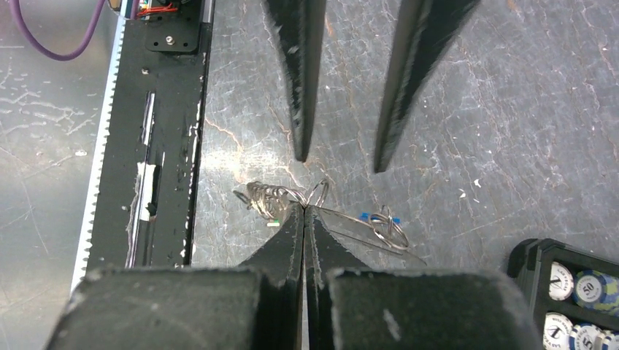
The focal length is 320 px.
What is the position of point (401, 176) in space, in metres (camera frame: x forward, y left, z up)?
(0.396, -0.117, -0.001)

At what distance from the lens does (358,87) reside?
42.1 centimetres

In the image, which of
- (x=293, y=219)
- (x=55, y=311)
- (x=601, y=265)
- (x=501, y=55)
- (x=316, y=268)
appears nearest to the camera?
(x=316, y=268)

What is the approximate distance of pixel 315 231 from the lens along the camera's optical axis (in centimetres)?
10.9

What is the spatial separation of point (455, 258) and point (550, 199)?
0.15 meters

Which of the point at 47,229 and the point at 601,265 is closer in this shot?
the point at 601,265

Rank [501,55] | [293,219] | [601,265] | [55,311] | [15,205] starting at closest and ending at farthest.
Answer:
[293,219]
[601,265]
[55,311]
[15,205]
[501,55]

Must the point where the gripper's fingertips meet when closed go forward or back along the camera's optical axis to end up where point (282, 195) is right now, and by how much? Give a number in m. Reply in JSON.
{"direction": "forward", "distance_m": 0.238}

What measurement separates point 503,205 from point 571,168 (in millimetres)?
107

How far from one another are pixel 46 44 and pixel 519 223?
2.173 feet

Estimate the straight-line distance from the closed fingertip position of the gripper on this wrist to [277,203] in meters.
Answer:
0.24

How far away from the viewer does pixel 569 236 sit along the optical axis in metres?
0.38

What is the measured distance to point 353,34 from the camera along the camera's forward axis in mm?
438

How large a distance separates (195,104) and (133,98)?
3.21 inches

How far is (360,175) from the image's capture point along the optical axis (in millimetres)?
395

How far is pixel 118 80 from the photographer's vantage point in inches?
16.36

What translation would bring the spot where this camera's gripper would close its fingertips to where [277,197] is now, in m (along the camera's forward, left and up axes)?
(0.237, 0.035, -0.009)

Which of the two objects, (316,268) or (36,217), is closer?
(316,268)

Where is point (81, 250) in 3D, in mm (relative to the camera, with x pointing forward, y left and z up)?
(370, 268, -88)

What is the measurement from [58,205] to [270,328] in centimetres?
44.7

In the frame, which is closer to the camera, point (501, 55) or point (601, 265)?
point (601, 265)

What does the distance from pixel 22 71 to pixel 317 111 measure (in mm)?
396

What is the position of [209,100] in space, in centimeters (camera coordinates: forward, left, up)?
(41.5, 13.0, 9.9)

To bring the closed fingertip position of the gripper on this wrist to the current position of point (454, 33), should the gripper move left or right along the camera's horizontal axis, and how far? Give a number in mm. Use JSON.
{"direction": "right", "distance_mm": 45}

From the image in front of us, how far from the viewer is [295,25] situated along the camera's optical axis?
0.320 ft

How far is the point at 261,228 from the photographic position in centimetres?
38.0

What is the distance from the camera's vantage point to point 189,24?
1.401ft
